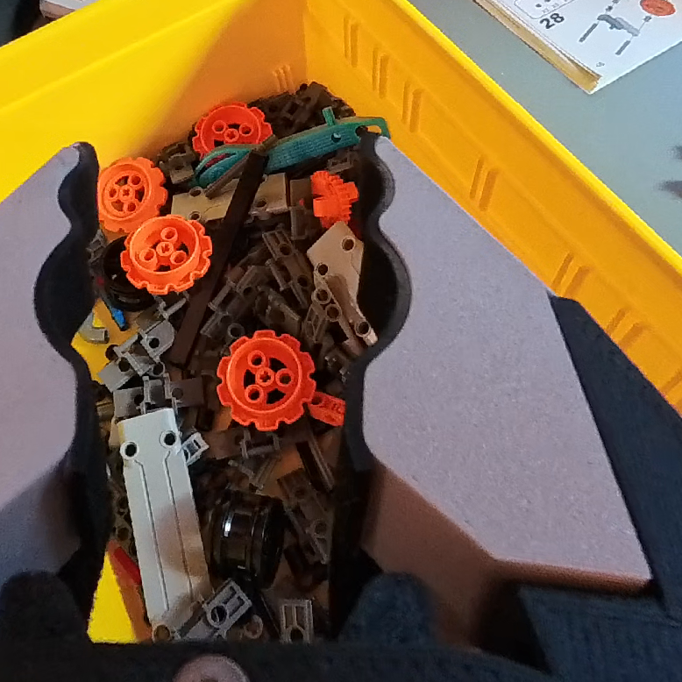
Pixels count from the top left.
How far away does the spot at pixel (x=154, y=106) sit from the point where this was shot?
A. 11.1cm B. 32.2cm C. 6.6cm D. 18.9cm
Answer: B
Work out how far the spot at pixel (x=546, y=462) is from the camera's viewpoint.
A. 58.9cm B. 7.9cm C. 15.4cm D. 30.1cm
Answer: B
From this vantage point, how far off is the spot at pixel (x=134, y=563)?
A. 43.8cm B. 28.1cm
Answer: B
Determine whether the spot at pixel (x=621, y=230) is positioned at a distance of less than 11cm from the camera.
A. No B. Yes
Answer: A
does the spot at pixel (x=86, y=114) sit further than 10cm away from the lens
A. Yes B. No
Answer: A
